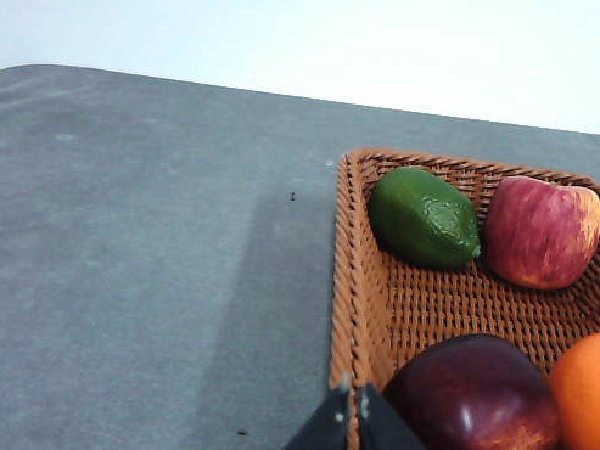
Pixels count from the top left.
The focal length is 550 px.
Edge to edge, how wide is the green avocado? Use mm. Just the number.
56
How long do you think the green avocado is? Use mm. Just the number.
81
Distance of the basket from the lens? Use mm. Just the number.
336
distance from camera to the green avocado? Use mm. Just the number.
349
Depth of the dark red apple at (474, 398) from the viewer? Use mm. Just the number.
199
